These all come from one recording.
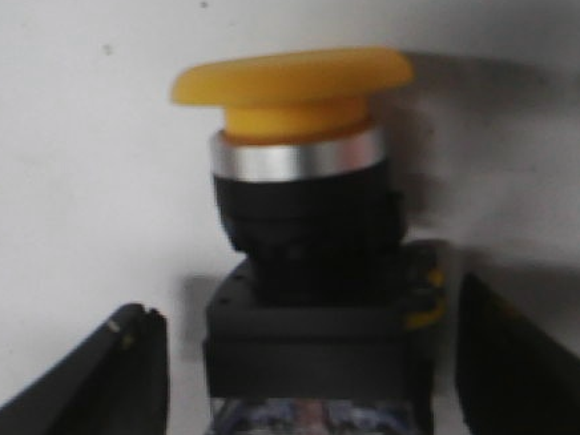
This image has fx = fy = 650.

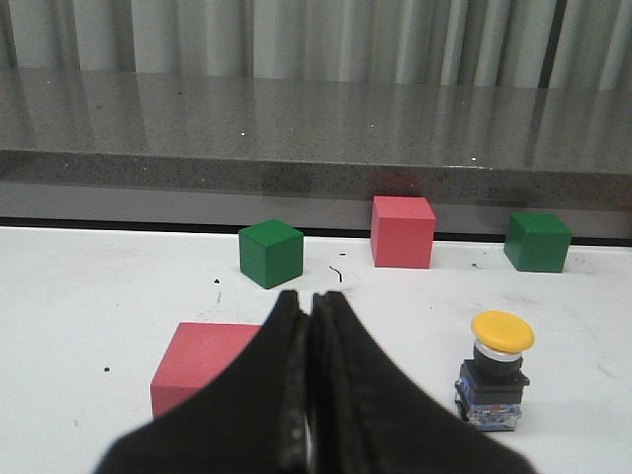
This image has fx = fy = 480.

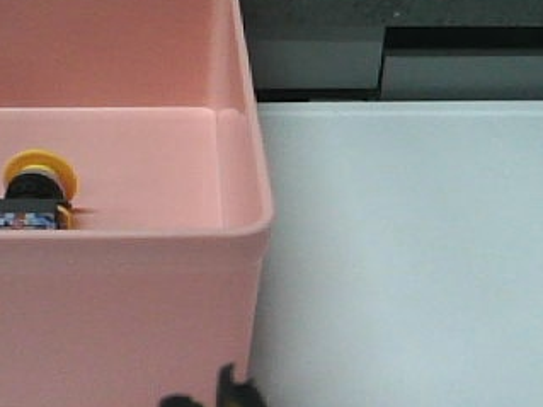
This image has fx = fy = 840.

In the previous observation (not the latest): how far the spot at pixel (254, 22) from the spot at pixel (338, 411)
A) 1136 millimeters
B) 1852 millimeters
A
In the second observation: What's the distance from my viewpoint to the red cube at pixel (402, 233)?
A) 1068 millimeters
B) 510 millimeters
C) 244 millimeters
B
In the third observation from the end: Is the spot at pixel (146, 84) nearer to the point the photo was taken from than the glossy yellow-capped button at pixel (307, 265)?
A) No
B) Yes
A
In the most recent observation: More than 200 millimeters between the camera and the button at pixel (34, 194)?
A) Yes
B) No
A
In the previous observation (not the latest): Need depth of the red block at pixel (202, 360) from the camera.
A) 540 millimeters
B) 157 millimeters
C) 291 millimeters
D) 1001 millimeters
C
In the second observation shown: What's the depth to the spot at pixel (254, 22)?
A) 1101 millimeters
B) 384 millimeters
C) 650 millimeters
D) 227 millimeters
A
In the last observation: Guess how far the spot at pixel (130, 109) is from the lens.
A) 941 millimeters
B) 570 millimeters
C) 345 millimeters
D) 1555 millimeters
B
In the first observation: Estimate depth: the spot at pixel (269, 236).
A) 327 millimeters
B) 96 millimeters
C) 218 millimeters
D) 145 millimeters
B
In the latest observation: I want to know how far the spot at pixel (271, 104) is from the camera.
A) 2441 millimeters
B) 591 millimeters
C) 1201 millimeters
B
